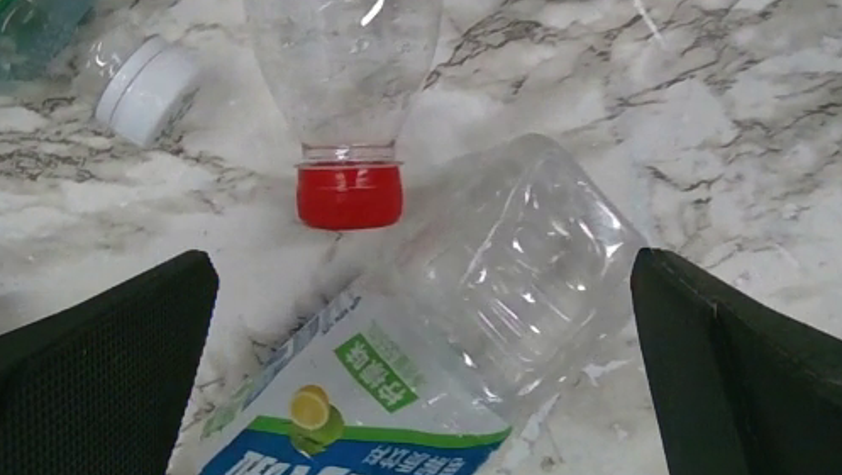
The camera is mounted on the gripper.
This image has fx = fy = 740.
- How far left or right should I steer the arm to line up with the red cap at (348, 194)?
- 2.4 centimetres left
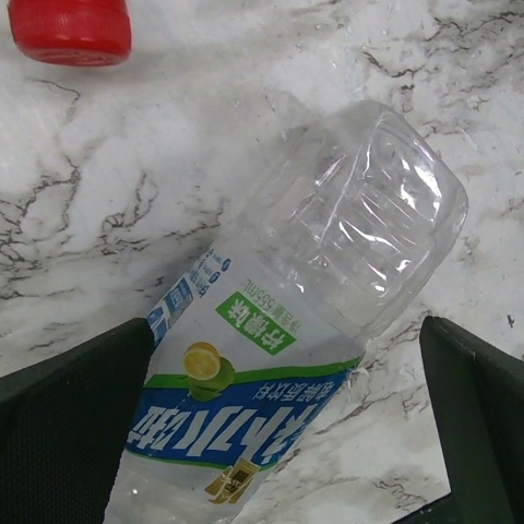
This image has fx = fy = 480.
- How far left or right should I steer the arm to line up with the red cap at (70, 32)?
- 5.7 centimetres left
